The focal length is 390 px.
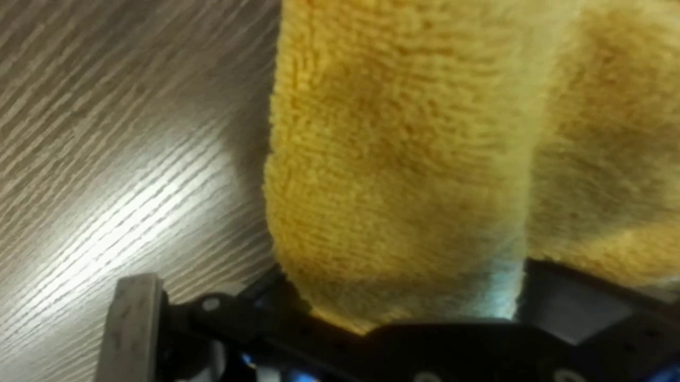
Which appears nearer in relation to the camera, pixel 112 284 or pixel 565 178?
pixel 565 178

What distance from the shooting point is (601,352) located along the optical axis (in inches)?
3.01

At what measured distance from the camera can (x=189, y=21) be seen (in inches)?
3.82

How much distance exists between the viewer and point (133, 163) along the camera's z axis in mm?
126

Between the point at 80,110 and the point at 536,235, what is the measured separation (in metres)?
0.144

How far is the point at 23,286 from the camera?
0.177 metres

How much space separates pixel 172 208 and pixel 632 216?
14.6 cm

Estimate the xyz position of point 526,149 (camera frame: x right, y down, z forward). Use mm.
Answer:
(51, -12, 108)

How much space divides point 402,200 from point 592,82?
57mm

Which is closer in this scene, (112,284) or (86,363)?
(112,284)

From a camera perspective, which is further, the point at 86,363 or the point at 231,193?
the point at 86,363

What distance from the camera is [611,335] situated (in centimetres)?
8.1

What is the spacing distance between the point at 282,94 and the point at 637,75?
0.087 m

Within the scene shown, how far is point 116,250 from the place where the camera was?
153 millimetres

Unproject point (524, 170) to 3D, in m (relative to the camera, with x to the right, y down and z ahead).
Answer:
(0.052, -0.006, 0.110)

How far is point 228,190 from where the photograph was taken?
0.422ft

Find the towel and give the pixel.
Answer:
(404, 159)

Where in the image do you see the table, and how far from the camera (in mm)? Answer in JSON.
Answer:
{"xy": [95, 95], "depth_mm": 112}

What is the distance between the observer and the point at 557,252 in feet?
0.402
